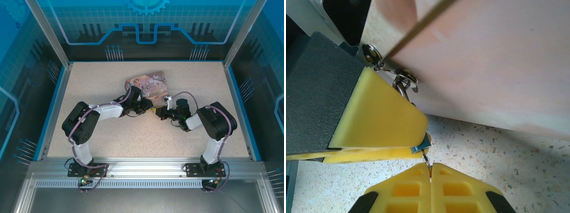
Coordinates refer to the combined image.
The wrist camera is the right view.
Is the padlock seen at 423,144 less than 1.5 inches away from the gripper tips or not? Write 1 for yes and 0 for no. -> 1
